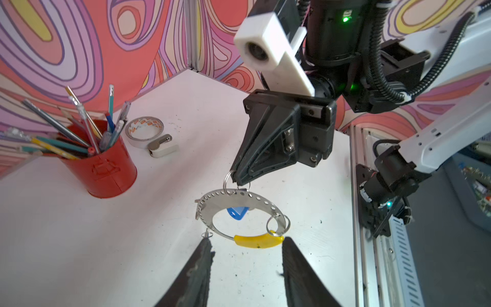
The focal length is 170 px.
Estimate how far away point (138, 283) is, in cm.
27.5
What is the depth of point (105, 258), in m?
0.29
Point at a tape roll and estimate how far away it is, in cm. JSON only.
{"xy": [144, 129], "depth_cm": 48.2}
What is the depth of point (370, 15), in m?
0.17
